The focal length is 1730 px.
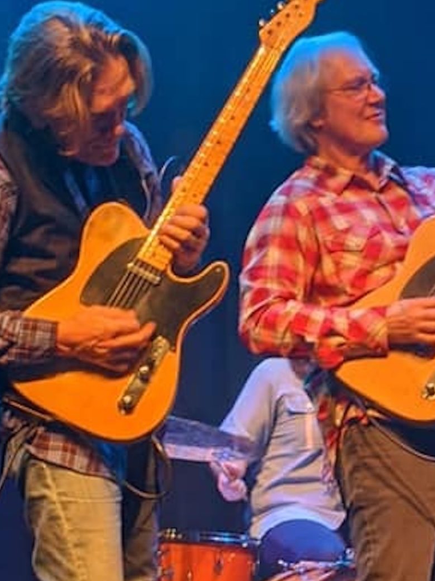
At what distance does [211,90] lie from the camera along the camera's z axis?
5.74 metres

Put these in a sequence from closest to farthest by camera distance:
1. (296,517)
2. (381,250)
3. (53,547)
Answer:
(53,547) → (381,250) → (296,517)

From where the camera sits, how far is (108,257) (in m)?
3.44

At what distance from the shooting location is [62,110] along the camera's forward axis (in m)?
3.44

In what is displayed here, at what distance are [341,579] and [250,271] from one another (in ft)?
3.95

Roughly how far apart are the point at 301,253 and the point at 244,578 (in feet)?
4.68

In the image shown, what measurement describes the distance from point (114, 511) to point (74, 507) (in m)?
0.09

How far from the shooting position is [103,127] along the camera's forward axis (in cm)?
350

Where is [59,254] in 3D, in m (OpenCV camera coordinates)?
(-0.31, -0.07, 3.44)

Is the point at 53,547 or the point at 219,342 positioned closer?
the point at 53,547

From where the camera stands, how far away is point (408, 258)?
3.86 meters

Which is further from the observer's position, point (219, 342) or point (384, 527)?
point (219, 342)

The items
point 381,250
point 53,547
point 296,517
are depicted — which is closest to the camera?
point 53,547

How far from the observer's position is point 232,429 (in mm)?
5449

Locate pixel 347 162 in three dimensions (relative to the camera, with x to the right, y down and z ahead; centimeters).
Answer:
(30, -29, 400)

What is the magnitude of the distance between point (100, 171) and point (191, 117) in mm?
2206

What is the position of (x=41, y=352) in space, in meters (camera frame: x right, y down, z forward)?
(-0.33, 0.12, 3.29)

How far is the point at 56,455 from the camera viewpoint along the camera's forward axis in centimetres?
332

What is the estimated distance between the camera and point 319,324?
373 centimetres

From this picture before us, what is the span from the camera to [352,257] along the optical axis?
3894 mm

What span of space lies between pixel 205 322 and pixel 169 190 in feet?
1.59

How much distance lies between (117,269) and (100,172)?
233 millimetres

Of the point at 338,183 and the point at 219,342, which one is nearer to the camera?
the point at 338,183
